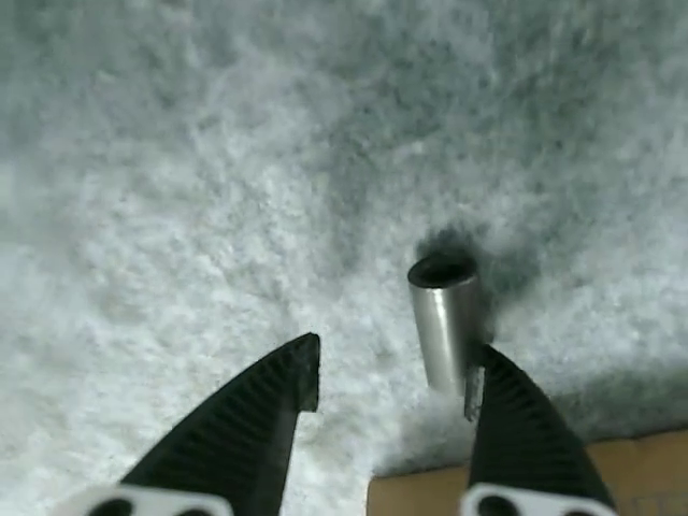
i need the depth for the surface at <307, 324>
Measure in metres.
roughly 0.146 metres
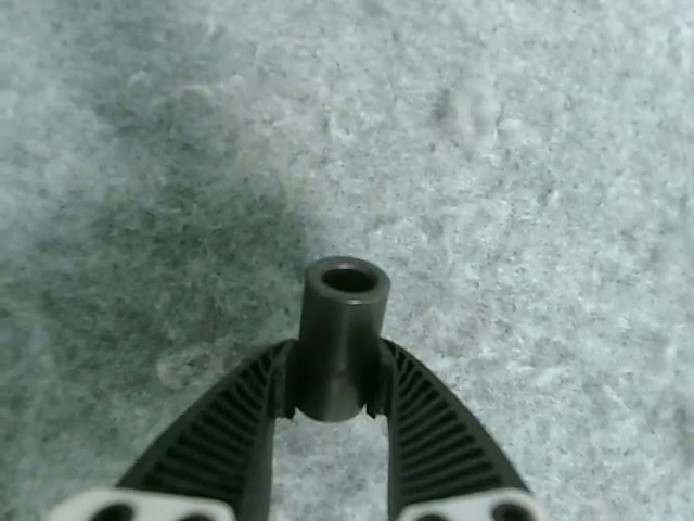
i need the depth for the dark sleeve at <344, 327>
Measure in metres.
roughly 0.108 metres
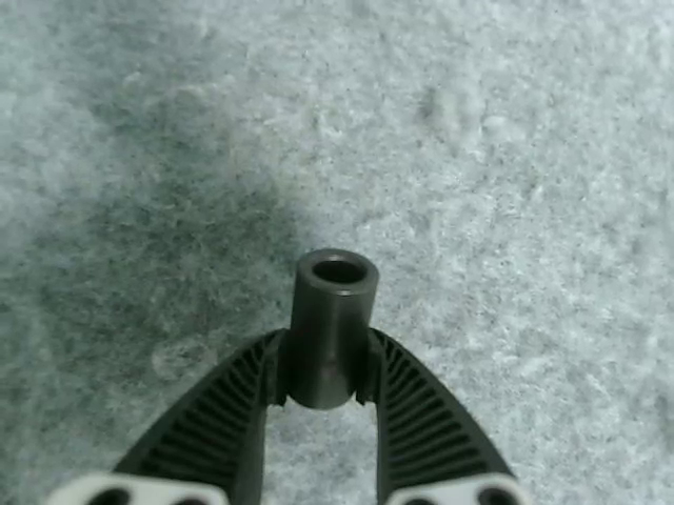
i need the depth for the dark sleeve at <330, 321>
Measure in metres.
roughly 0.108 metres
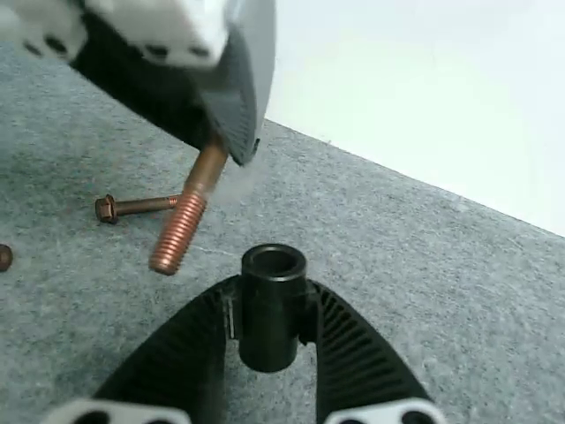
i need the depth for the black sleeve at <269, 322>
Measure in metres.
roughly 0.112 metres
